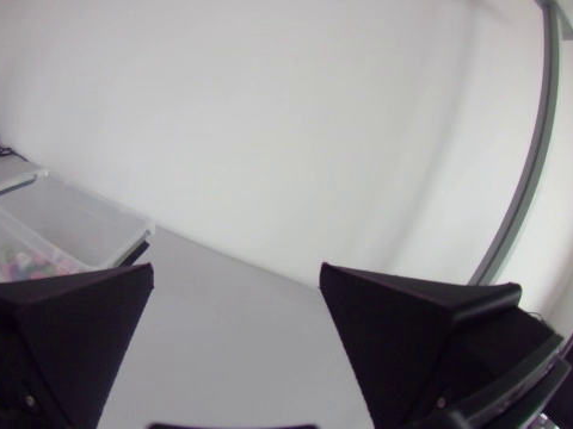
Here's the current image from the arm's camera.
Relative to the camera, is the point at (263,98) nearer than the bricks located at (30,261)? Write 1 for yes and 0 for no.
=> 0
Give the depth of the point at (330,56) relative to the camera. [centimeters] Spell it out.
=> sixty centimetres
Find the real distance, not the image one, between the bricks located at (30,261) and the point at (85,85). [centimeters] Spell it out.
=> fifty-nine centimetres
Given 40 centimetres, is the point at (278,274) nearer the camera than that? Write 1 for yes and 0 for no.
=> 0
Find the depth of the point at (353,302). [centimeters] Spell it out.
=> eight centimetres
What's the depth to the point at (85,85) (centimeters)? Spell it out.
=> fifty-nine centimetres
Between the point at (353,302) and the point at (411,62), how far is it (centimeters)? Spell it out.
=> seventy-five centimetres
